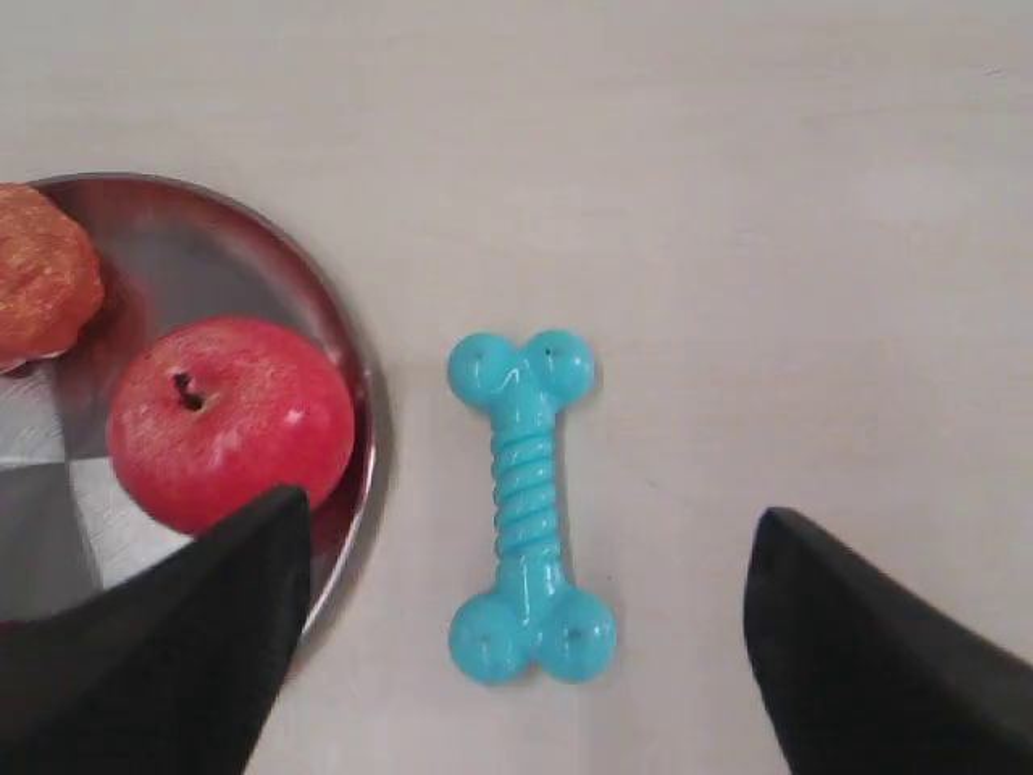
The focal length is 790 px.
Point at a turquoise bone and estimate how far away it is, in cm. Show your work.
Location: (528, 506)
Edge pixels: (521, 345), (533, 666)
Size in pixels = sqrt((533 - 521)^2 + (666 - 345)^2) = 321 px
Physical size: about 12.2 cm
Distance = focal length * physical size / size in pixels = 790 * 12.2 / 321 = 30.0 cm
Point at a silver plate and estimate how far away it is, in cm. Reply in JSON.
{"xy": [212, 226], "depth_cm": 36.4}
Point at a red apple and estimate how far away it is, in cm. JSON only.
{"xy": [228, 423], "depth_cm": 26.7}
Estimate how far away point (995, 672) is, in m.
0.076
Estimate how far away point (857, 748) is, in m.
0.086
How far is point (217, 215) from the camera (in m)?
0.364
